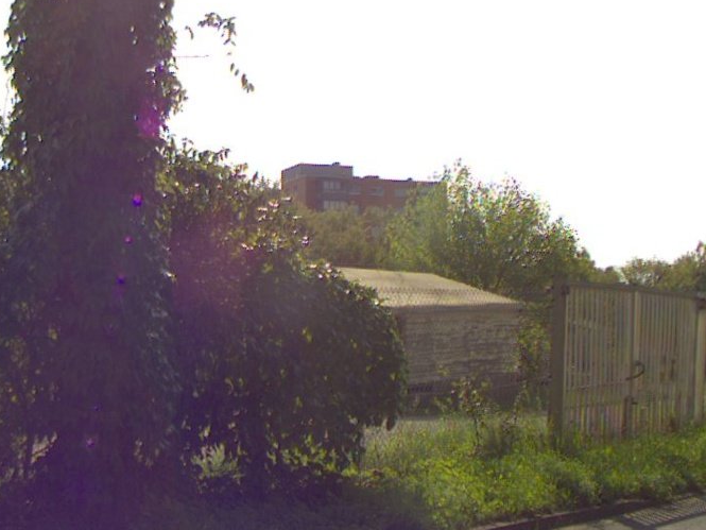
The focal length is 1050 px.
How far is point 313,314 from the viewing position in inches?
359

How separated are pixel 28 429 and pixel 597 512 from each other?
590 centimetres

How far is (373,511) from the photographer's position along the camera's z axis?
27.9 feet

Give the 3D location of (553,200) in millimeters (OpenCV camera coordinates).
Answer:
(6626, -2082, 39514)

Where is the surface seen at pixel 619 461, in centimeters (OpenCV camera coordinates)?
(299, 222, 1322)

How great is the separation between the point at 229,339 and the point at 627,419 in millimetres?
7597

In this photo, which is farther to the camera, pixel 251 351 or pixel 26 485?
pixel 251 351

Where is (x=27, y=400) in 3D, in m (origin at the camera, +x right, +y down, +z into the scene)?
(-2.27, 0.91, 7.13)

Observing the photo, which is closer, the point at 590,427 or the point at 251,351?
the point at 251,351

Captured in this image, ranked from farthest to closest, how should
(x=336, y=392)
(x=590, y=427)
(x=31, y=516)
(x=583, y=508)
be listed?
(x=590, y=427) > (x=583, y=508) > (x=336, y=392) > (x=31, y=516)

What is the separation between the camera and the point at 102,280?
6.46m

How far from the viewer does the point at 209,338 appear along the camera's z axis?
7682mm

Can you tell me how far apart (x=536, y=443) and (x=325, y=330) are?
4.14 metres

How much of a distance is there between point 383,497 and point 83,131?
13.2 ft

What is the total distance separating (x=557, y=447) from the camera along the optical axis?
12.5 m

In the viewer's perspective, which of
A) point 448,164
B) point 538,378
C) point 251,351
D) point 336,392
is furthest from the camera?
point 448,164

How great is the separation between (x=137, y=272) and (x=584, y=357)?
8.00 m

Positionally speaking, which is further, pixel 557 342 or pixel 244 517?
pixel 557 342

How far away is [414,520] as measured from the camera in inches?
326

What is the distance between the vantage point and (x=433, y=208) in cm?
3935

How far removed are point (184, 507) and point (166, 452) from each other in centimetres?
73

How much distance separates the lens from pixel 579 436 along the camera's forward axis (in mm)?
12627

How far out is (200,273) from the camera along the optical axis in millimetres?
7982
